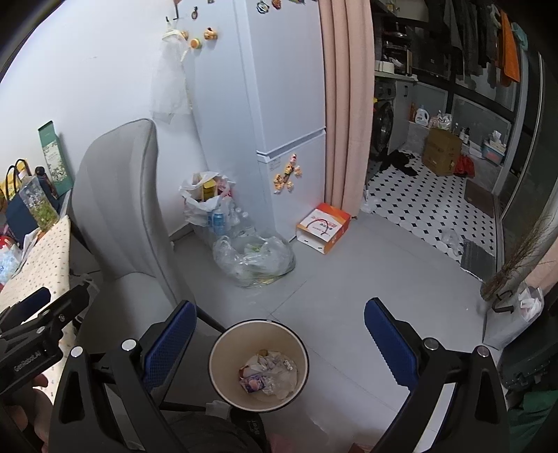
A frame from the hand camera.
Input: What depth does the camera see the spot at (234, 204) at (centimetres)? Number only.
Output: 120.3
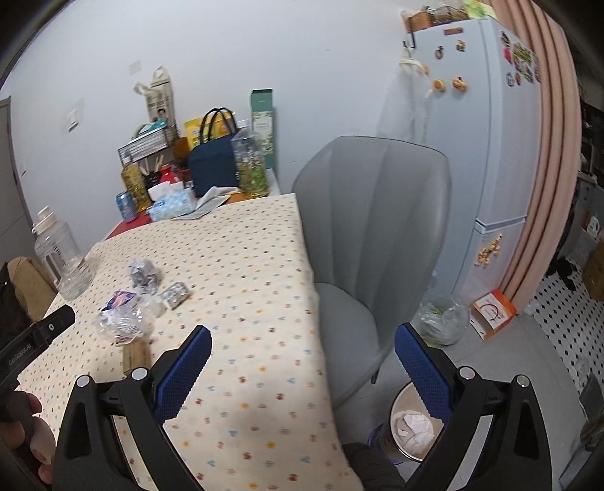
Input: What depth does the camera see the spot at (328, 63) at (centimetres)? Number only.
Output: 75.8
